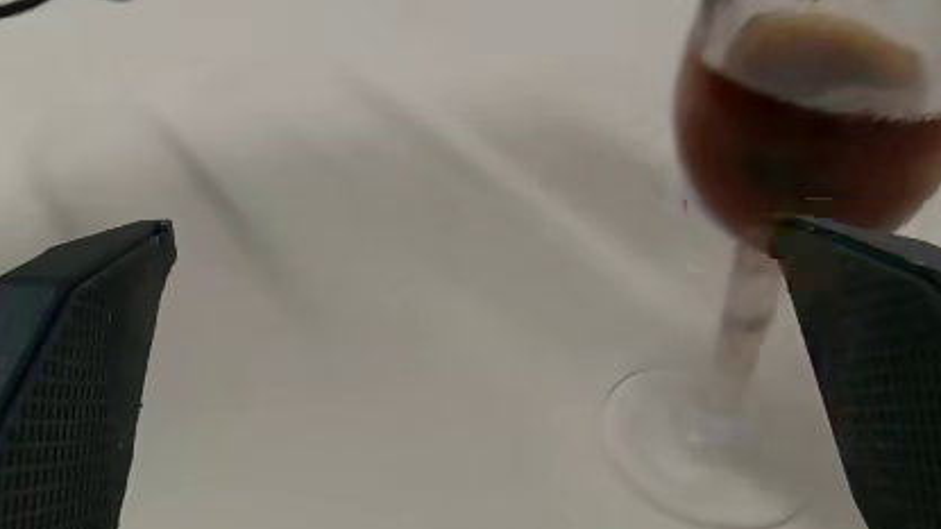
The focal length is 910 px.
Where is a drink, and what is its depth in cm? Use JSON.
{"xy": [812, 128], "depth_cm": 20.1}
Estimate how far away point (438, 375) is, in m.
0.297
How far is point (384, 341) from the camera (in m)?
0.310
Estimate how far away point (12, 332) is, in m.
0.070
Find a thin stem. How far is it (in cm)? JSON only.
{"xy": [751, 300], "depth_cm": 26.3}
